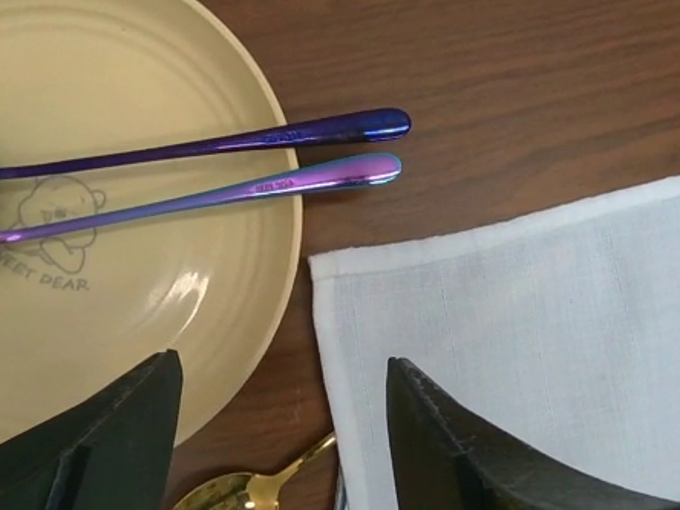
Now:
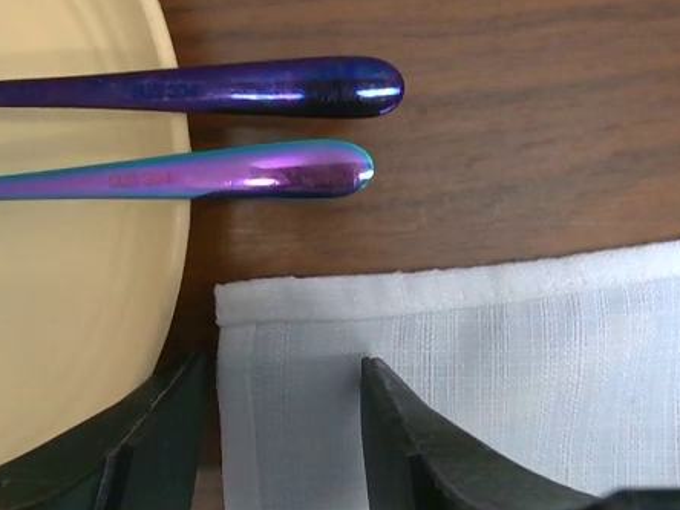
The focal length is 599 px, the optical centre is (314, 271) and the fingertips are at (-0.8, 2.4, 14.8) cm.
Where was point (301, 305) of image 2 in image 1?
[359, 264]
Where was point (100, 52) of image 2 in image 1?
[226, 126]
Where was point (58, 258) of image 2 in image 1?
[211, 248]
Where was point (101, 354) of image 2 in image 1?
[249, 298]
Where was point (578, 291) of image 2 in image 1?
[522, 238]
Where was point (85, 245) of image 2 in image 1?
[228, 237]
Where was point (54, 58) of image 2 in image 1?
[200, 132]
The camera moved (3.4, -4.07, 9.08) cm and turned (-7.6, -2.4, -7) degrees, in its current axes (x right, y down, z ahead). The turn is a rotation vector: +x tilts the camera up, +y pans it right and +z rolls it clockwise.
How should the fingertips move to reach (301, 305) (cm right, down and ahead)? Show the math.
Match in image 1: (359, 264)
Lens distortion: small
Corrected for the turn = (359, 264) rotated by (7.6, 2.4, 7) degrees = (390, 191)
Shift in y = 191 - 305 = -114 px
Pixels from centre = 191 - 271 = -80 px
Depth = (focal length * move down - pixels from centre * move ahead) / shift = (599 * (-4.07) - (-80) * 9.08) / (-114) = (-2437.93 - (-726.4)) / (-114) = -1711.53 / (-114) = 15.0 cm
Right of the camera = (x - centre x) * depth / focal length = (301 - 314) * 15.0 / 599 = -0.3 cm
Down from the camera = (y - centre y) * depth / focal length = (305 - 271) * 15.0 / 599 = 0.9 cm
From the fingertips = (right, down, depth) - fingertips = (-0.3, 0.9, 15.0) - (-0.8, 2.4, 14.8) = (0.5, -1.5, 0.2) cm
Between the fingers? maybe
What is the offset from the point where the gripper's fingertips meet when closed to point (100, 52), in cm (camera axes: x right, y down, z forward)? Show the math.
Match in image 1: (226, 126)
Lens distortion: small
Corrected for the turn = (226, 126) rotated by (7.6, 2.4, 7) degrees = (272, 31)
Shift in x = 272 - 100 = 172 px
Pixels from centre = 272 - 314 = -42 px
Depth = (focal length * move right - pixels from centre * move ahead) / shift = (599 * 3.4 - (-42) * 9.08) / 172 = (2036.6 - (-381.36)) / 172 = 2417.96 / 172 = 14.1 cm
Right of the camera = (x - centre x) * depth / focal length = (100 - 314) * 14.1 / 599 = -5.0 cm
Down from the camera = (y - centre y) * depth / focal length = (52 - 271) * 14.1 / 599 = -5.2 cm
From the fingertips = (right, down, depth) - fingertips = (-5.0, -5.2, 14.1) - (-0.8, 2.4, 14.8) = (-4.2, -7.6, -0.7) cm
Between the fingers? no
